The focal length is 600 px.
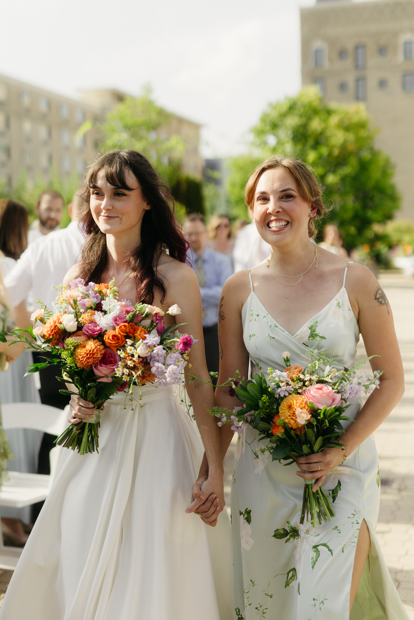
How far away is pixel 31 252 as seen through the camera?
501 cm

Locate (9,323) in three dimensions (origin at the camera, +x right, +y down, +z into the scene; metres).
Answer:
(-1.80, 0.12, 5.46)

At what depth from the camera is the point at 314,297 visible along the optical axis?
2.75m

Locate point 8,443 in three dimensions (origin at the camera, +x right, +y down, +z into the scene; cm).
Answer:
(-136, 92, 411)

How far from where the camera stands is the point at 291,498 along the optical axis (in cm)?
269

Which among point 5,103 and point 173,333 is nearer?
point 173,333

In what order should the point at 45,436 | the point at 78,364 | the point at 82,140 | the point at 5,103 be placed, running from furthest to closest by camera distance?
the point at 82,140 → the point at 5,103 → the point at 45,436 → the point at 78,364

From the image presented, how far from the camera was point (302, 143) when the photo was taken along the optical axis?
36.1 metres

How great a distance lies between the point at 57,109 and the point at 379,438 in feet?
219

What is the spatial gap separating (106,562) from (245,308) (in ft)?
4.27

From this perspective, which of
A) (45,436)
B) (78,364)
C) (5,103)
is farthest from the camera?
(5,103)

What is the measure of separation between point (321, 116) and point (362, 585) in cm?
3720

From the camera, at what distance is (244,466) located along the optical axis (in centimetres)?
284

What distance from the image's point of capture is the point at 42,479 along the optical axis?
444 centimetres

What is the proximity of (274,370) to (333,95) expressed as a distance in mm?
69638

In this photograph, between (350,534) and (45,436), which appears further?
(45,436)

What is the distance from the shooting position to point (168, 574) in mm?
2600

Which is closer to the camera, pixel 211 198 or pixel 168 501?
pixel 168 501

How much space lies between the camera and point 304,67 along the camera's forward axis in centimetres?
6575

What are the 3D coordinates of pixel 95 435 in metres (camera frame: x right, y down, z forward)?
(-0.50, 0.56, 2.69)

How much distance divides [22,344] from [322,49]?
6887cm

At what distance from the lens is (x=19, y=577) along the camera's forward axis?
2.77 meters

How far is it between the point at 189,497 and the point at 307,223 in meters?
1.42
